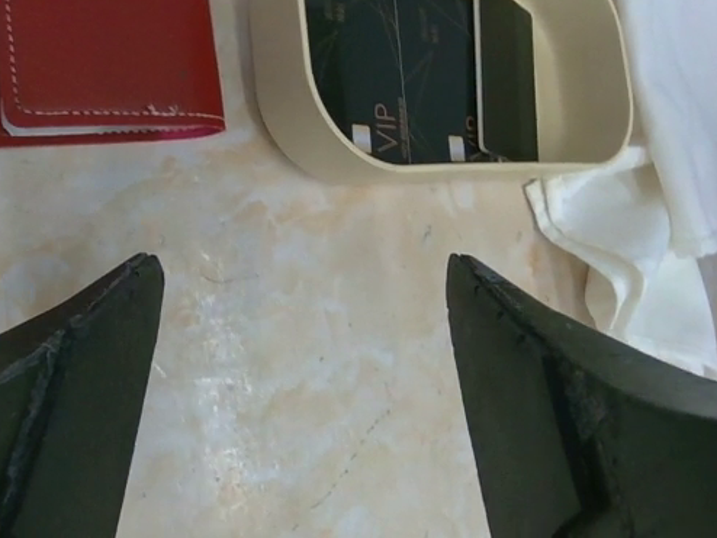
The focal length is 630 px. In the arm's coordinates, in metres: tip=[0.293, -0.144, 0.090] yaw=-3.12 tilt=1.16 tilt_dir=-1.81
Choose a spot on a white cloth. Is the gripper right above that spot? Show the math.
White cloth: at (648, 212)
Going straight down, the gripper lands at: (187, 289)
Gap right in the picture ≈ 0.238 m
Gap up in the picture ≈ 0.046 m
Picture right, in the arm's axes = (cos(yaw), sin(yaw)) = (cos(-3.12), sin(-3.12)) = (-1.000, -0.022)
Picture up, in the arm's axes = (-sin(yaw), cos(yaw)) = (0.022, -1.000)
Move = gap right · picture right + gap up · picture up = 0.238 · (-1.000, -0.022) + 0.046 · (0.022, -1.000) = (-0.237, -0.051) m
Target = tip + move = (0.293, -0.144) + (-0.237, -0.051) = (0.056, -0.195) m
Length of the move = √((-0.237)² + (-0.051)²) = 0.242 m
Lined up (within 0.02 m)? 0.242 ≥ 0.02, so no
